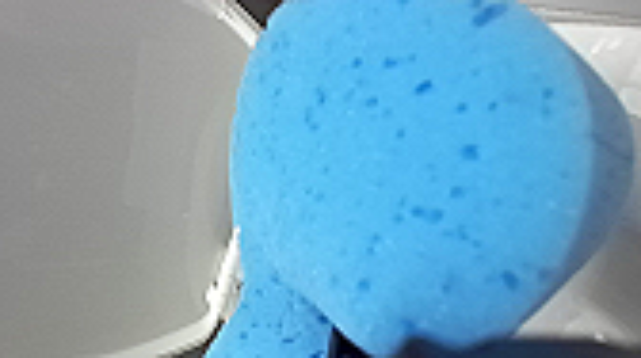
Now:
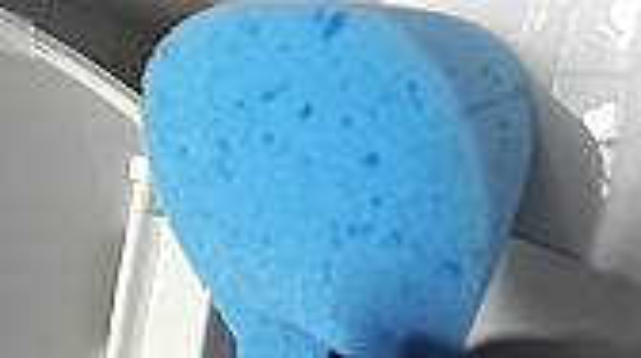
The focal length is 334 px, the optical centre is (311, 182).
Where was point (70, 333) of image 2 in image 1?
[204, 236]
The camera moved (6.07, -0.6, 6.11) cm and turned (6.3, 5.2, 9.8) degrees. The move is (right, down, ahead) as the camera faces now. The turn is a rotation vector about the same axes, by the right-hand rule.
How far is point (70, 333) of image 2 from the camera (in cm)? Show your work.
In image 1: (204, 236)
Lens distortion: small
Corrected for the turn = (204, 236) rotated by (-6.3, -5.2, -9.8) degrees = (181, 298)
Disparity in x = 181 - 70 = 111 px
Pixels from centre = 181 - 311 = -130 px
Depth = (focal length · move right - pixels from centre · move ahead) / disparity = (334 · 6.07 - (-130) · 6.11) / 111 = (2027.38 - (-794.3)) / 111 = 2821.68 / 111 = 25.4 cm
